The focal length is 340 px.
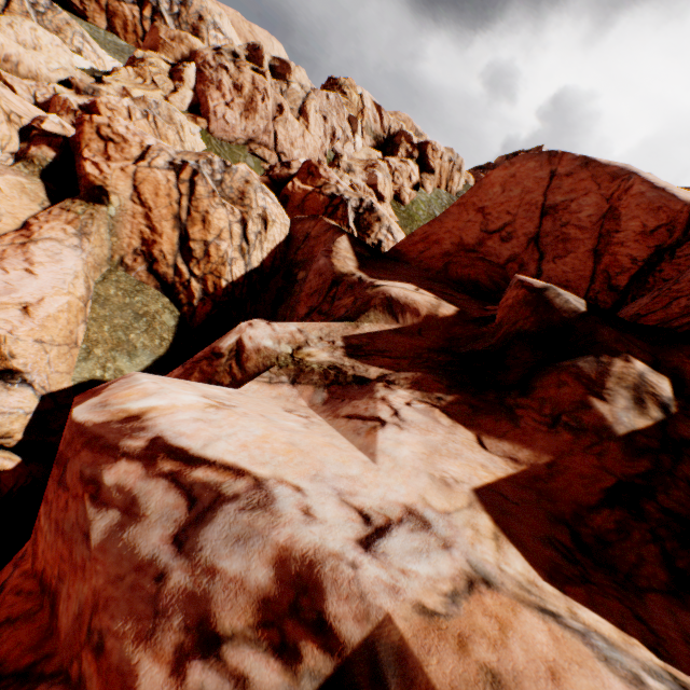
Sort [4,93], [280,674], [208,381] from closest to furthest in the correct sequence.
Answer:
1. [280,674]
2. [208,381]
3. [4,93]

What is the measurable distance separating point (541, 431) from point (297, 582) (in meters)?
6.28

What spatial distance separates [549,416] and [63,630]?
8.70 m

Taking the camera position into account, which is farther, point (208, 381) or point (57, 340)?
point (57, 340)

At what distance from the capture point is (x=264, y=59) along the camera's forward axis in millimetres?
32438

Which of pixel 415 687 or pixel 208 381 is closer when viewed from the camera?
pixel 415 687

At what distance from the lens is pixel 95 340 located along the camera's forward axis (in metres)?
14.6

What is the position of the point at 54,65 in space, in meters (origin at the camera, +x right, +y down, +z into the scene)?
(-20.13, -19.39, 23.91)

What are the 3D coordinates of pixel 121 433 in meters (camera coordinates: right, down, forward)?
(-3.04, 1.21, 4.69)

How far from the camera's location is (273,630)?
3018 millimetres

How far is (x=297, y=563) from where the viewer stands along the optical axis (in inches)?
134

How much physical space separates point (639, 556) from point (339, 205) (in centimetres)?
2640

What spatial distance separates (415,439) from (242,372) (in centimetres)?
604

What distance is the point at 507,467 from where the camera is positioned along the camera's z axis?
6.61 m

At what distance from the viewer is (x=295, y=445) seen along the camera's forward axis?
5.49 meters

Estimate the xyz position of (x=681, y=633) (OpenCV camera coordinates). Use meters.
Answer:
(3.55, 3.04, 3.63)

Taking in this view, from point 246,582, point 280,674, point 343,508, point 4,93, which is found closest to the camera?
point 280,674

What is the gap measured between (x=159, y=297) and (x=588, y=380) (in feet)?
61.5

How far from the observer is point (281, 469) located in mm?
4750

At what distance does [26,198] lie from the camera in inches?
628

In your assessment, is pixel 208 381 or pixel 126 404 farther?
pixel 208 381

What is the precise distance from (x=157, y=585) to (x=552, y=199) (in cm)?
2466

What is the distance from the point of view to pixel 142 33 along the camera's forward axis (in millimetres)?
65562
